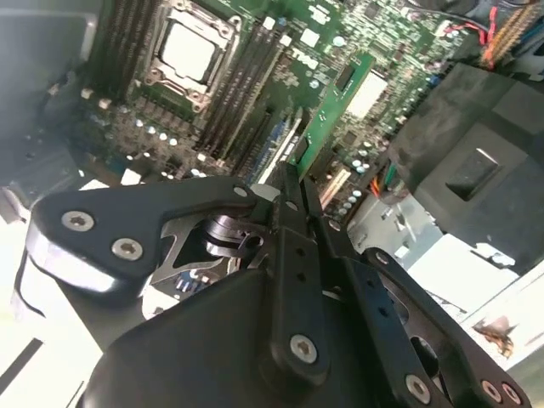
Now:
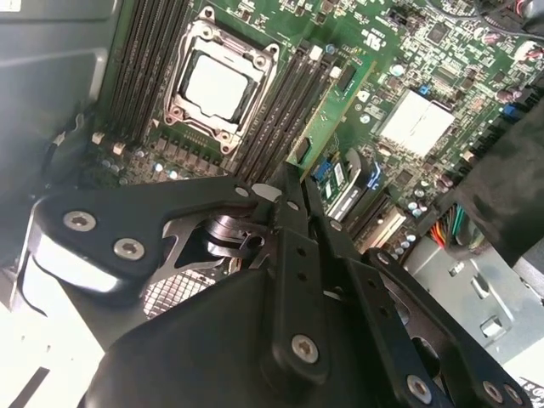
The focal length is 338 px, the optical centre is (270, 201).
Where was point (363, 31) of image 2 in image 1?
[310, 7]
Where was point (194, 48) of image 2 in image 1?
[169, 16]
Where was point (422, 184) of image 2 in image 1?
[365, 144]
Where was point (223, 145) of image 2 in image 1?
[194, 105]
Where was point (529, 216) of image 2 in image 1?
[429, 156]
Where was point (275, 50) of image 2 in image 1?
[238, 21]
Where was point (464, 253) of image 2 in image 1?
[390, 197]
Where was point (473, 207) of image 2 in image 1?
[398, 158]
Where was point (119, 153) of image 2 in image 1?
[105, 107]
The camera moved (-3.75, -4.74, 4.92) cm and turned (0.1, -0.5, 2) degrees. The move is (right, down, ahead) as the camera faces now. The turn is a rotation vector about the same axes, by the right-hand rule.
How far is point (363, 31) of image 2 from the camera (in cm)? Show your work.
Match in image 1: (310, 7)
Lens distortion: small
With the camera's turn undone = (310, 7) rotated by (-0.1, 0.5, -2) degrees = (306, 6)
Disparity in x = 306 - 363 = -57 px
Pixels from centre = 306 - 270 = 36 px
Depth = (focal length * move right - pixels from centre * move ahead) / disparity = (338 * (-3.75) - 36 * 4.92) / (-57) = (-1267.5 - 177.12) / (-57) = -1444.62 / (-57) = 25.3 cm
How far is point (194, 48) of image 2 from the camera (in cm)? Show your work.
Match in image 1: (169, 16)
Lens distortion: small
With the camera's turn undone = (169, 16) rotated by (-0.1, 0.5, -2) degrees = (166, 21)
Disparity in x = 166 - 194 = -28 px
Pixels from centre = 166 - 270 = -104 px
Depth = (focal length * move right - pixels from centre * move ahead) / disparity = (338 * (-3.75) - (-104) * 4.92) / (-28) = (-1267.5 - (-511.68)) / (-28) = -755.82 / (-28) = 27.0 cm
